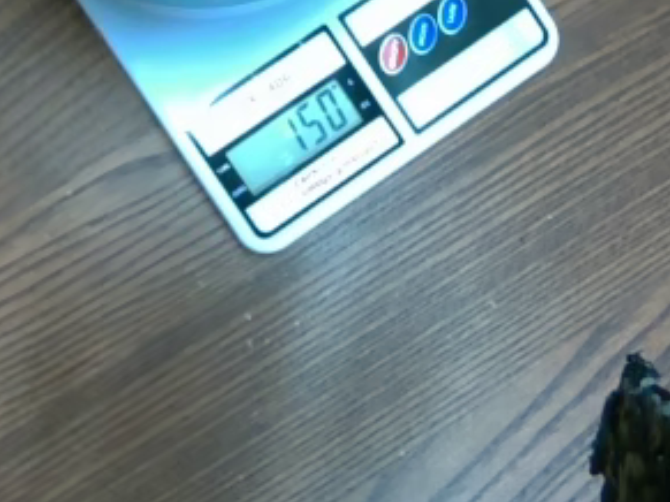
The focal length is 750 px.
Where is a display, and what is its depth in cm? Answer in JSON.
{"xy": [321, 120], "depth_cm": 29.0}
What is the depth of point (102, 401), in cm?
29.2
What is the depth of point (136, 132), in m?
0.306
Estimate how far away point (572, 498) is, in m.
0.291
